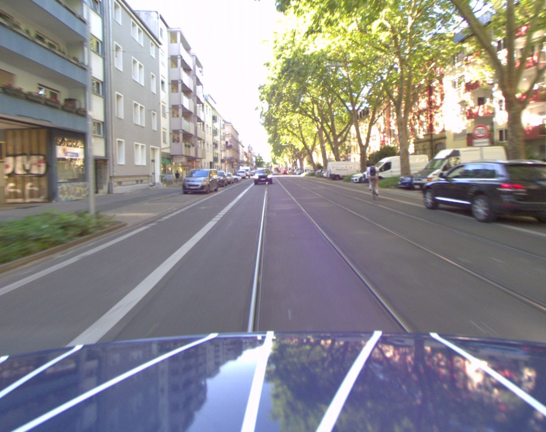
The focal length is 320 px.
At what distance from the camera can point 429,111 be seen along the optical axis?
4013 centimetres

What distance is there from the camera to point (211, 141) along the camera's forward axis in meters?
57.5

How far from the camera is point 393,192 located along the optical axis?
22122 millimetres

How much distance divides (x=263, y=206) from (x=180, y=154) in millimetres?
26147

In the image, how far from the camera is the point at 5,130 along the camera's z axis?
1526 cm

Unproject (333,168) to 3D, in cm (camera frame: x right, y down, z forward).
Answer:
(779, -627, 4084)

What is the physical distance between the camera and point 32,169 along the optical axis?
613 inches

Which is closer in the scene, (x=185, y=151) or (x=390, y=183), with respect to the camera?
(x=390, y=183)

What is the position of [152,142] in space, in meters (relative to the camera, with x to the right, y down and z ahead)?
(-11.09, -6.80, 28.43)

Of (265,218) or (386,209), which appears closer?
(265,218)

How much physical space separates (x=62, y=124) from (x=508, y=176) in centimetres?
1844

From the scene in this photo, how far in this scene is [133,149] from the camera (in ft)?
80.1

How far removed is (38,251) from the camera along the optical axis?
23.0 feet

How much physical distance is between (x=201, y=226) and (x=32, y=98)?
400 inches

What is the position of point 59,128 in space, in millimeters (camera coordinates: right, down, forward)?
(-10788, -4425, 15523)

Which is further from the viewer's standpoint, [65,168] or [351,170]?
[351,170]

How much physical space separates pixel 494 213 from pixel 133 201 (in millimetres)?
16757

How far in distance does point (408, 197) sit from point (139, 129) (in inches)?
829

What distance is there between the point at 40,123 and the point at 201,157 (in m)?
32.9

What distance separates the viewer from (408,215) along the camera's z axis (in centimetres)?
1126

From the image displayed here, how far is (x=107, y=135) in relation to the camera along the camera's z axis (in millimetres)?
20611

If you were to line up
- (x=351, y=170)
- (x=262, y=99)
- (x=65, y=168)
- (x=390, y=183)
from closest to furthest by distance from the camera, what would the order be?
1. (x=65, y=168)
2. (x=390, y=183)
3. (x=351, y=170)
4. (x=262, y=99)

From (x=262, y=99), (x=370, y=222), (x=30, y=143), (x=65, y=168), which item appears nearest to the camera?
(x=370, y=222)
